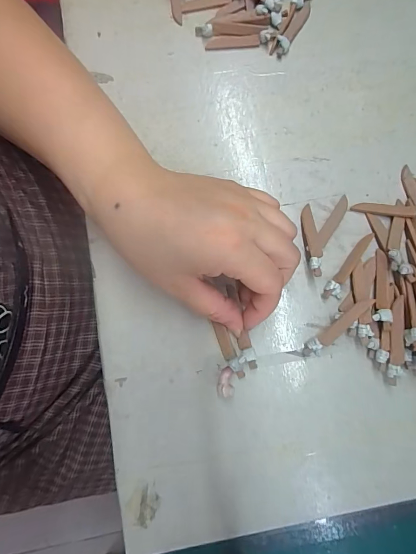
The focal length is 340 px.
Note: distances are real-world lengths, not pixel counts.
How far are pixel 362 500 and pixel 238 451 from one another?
0.09 m

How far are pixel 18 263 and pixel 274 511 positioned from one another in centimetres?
26.4

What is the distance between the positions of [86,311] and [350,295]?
249 millimetres

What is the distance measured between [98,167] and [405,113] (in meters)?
0.24

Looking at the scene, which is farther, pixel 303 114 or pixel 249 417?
pixel 303 114

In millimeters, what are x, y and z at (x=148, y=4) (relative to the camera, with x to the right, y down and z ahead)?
(-50, -238, 293)

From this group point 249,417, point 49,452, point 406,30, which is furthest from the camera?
point 49,452

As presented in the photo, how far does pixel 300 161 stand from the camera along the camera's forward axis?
25.8 cm

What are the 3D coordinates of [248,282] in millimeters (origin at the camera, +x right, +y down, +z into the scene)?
(25, 3, 198)

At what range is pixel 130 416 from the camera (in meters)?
0.24

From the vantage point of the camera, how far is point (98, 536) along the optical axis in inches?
36.81

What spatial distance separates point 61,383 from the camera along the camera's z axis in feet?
1.16

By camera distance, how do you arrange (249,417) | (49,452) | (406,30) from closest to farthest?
(249,417) < (406,30) < (49,452)

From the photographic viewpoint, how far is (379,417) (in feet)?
0.75

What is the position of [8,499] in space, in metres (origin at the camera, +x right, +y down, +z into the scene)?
(-0.208, 0.236, 0.399)

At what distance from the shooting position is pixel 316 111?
263 mm

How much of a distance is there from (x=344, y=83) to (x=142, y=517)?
35.1 centimetres

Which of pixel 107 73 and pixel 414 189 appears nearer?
pixel 414 189

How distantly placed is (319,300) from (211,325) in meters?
0.08

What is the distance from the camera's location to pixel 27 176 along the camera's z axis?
344mm

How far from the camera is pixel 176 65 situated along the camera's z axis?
0.28 m

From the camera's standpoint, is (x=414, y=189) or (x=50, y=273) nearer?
(x=414, y=189)

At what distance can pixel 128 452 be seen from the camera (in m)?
0.24
